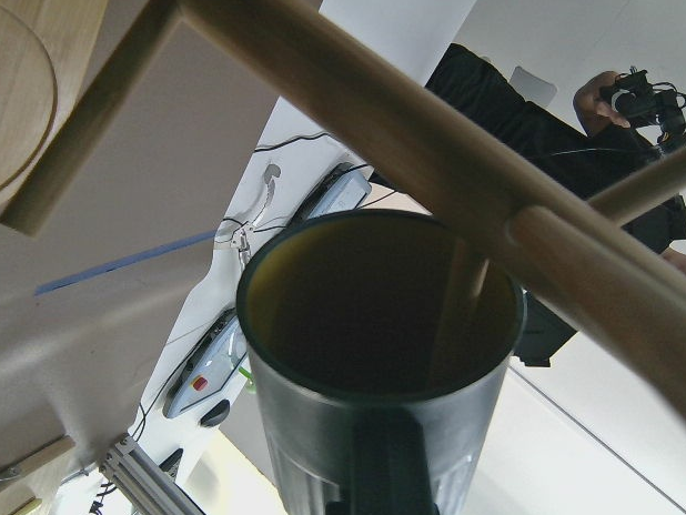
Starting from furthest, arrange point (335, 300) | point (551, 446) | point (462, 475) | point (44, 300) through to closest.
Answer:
point (551, 446) > point (44, 300) > point (335, 300) > point (462, 475)

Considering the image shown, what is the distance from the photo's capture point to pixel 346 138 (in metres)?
0.14

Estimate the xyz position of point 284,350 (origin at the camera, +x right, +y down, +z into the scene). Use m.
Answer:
(-0.020, 0.032, 0.181)

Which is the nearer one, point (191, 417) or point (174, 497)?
point (174, 497)

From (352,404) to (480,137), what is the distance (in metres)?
0.07

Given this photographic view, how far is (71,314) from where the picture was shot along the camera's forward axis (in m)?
0.43

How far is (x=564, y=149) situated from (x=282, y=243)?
136.3 cm

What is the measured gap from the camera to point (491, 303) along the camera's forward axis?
0.15 metres

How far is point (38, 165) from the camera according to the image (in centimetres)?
13.0

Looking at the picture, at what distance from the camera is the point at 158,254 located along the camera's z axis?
476mm

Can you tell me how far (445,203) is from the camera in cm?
12.8

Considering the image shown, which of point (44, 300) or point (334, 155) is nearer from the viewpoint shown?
point (44, 300)

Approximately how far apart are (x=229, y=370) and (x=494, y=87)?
3.130 ft

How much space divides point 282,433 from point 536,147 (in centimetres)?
135.1

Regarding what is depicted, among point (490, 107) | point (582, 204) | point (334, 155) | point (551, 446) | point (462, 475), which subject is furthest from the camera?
point (551, 446)

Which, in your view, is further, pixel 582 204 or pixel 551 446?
pixel 551 446

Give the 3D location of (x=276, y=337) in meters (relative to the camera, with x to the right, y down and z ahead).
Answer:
(-0.022, 0.027, 0.174)

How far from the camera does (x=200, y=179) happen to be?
0.45m

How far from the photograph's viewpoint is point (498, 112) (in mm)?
1317

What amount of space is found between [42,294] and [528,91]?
140.7 cm

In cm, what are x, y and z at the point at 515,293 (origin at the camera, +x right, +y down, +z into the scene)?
(4.7, 1.0, 14.1)

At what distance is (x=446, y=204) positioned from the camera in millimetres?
128

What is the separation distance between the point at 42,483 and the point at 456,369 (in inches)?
23.00
